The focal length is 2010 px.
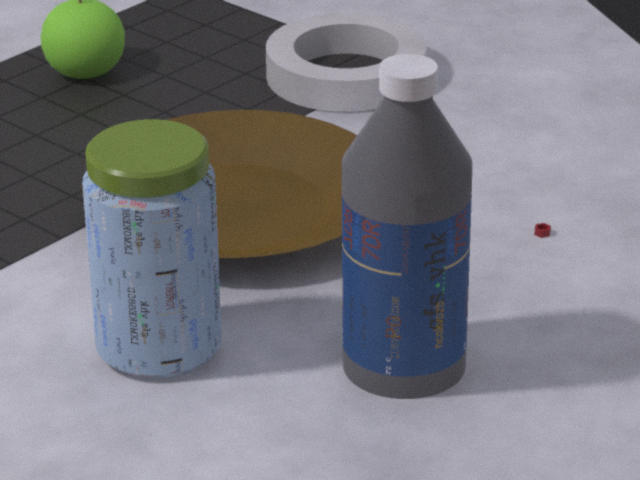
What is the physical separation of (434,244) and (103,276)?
0.18 metres

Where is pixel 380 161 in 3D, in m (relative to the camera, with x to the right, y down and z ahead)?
(0.031, -0.041, 1.043)

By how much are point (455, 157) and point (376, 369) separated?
0.13 meters

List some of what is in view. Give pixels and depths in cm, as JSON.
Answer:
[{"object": "jar", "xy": [152, 247], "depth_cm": 107.4}]

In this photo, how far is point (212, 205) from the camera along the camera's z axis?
1091 mm

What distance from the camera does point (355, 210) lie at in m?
1.06

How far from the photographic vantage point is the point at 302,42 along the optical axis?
1463mm

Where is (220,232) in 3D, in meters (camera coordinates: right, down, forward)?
(-0.062, -0.005, 1.253)

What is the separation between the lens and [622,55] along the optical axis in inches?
58.37

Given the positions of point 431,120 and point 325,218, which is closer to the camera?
point 431,120

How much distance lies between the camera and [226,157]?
133.3cm

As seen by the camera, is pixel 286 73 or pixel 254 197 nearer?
pixel 254 197

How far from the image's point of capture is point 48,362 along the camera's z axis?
1.14 m

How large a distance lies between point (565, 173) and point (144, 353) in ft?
1.16

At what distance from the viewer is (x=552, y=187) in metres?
1.31

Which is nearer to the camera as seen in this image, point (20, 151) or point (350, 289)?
point (350, 289)

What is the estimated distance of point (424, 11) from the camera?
155.4cm

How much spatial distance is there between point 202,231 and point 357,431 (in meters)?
0.14
